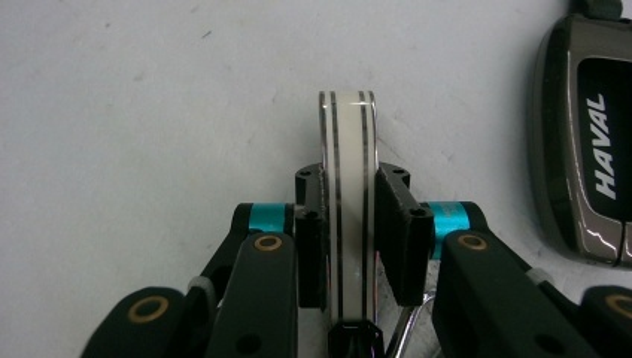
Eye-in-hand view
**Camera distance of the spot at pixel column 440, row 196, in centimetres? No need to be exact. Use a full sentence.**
The distance from the camera to the spot at pixel column 440, row 196 is 11 cm.

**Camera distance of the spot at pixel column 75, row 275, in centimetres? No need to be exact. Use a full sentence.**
The distance from the camera to the spot at pixel column 75, row 275 is 11 cm.

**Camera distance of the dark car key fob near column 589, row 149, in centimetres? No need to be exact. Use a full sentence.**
The distance from the camera to the dark car key fob near column 589, row 149 is 10 cm.

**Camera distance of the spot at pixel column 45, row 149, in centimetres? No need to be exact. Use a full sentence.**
The distance from the camera to the spot at pixel column 45, row 149 is 12 cm.

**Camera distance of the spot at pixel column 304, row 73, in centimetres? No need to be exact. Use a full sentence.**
The distance from the camera to the spot at pixel column 304, row 73 is 13 cm.

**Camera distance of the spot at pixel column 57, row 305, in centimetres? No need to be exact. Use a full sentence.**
The distance from the camera to the spot at pixel column 57, row 305 is 11 cm.

